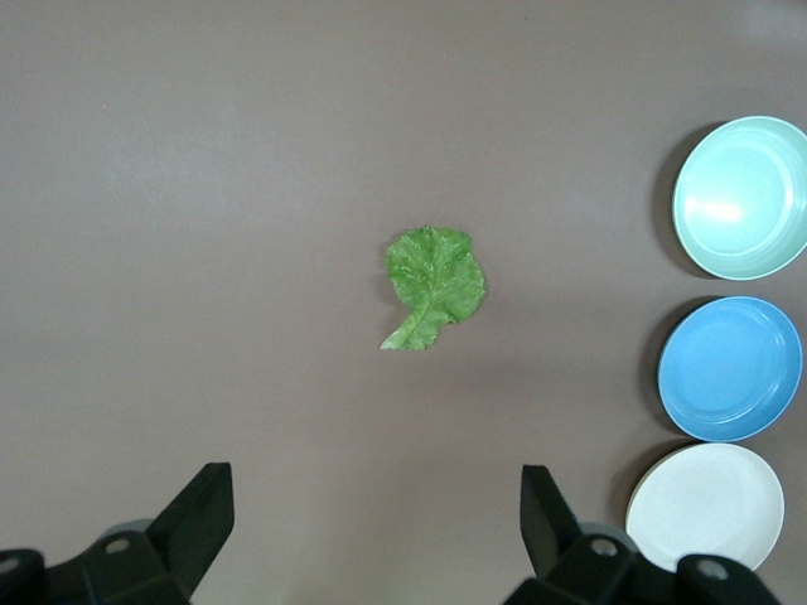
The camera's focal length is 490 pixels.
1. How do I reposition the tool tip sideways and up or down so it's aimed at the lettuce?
The move is 4.0 cm right and 7.3 cm up.
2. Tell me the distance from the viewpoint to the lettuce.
I'd say 58.4 cm.
